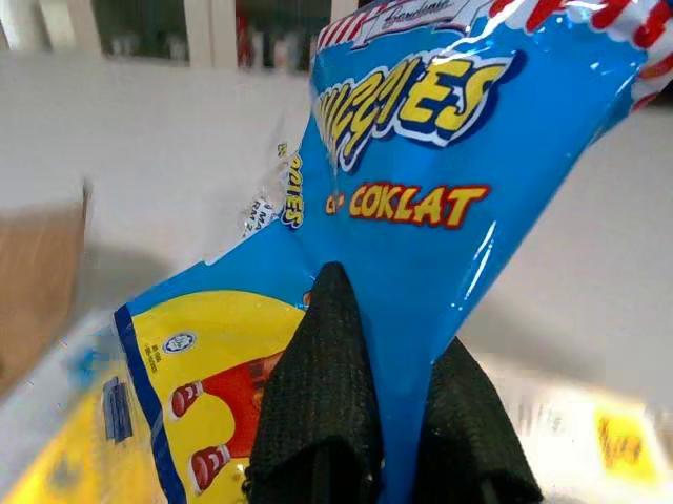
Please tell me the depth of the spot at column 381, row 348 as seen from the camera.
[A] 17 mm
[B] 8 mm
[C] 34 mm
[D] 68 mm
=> [D]
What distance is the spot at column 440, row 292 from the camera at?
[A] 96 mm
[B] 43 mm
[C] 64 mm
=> [C]
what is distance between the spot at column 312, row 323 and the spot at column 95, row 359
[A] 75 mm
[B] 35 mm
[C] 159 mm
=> [C]
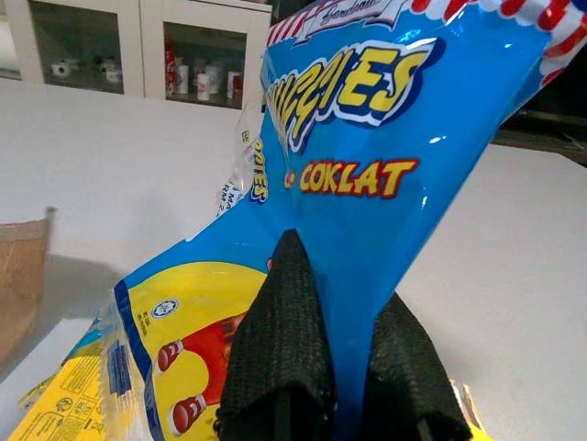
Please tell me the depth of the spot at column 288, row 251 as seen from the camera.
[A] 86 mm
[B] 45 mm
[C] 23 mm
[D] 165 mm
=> [A]
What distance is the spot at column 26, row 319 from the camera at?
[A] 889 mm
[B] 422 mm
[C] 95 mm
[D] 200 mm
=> [D]
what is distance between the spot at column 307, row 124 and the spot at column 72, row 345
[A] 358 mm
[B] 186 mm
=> [B]
